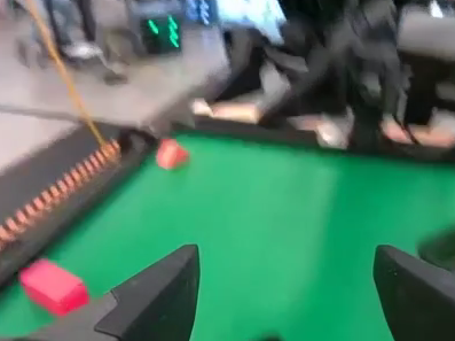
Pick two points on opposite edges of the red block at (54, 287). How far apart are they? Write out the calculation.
Physical size: about 4.1 cm
Opposite edges: (42, 306), (65, 270)
Size in pixels = sqrt((65 - 42)^2 + (306 - 270)^2) = 43 px
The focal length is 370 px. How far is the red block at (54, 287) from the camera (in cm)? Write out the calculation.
Depth = focal length * physical size / size in pixels = 370 * 4.1 / 43 = 35.3 cm
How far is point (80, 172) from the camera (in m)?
2.244
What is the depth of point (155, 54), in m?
4.725
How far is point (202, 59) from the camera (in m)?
4.576
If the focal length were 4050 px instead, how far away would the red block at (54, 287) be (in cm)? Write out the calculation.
Depth = focal length * physical size / size in pixels = 4050 * 4.1 / 43 = 386.2 cm
